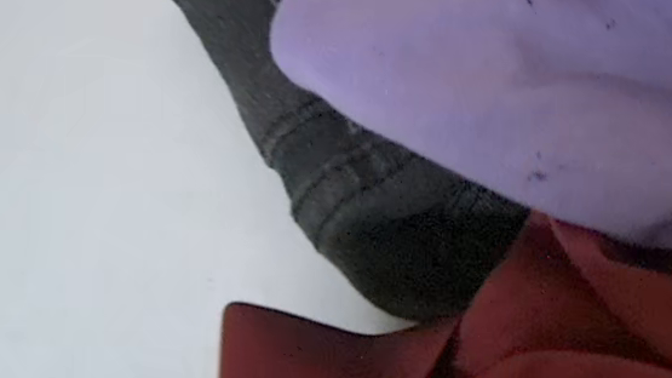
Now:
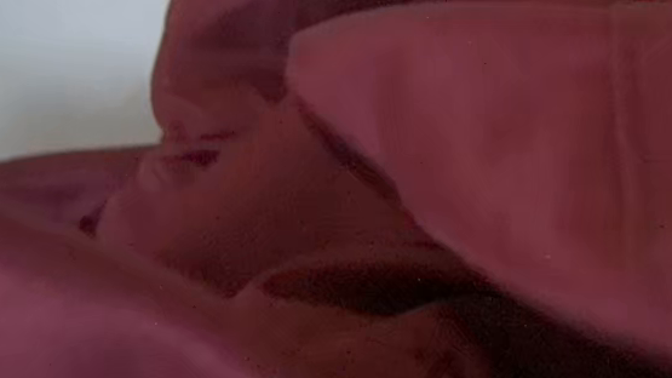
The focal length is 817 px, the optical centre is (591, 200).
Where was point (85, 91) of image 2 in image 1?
out of view
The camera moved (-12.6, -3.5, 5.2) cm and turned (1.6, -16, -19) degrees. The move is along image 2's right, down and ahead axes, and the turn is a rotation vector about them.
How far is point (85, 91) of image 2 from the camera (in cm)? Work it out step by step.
Match in image 1: out of view, so can't triangulate
Depth ~ 19.9 cm
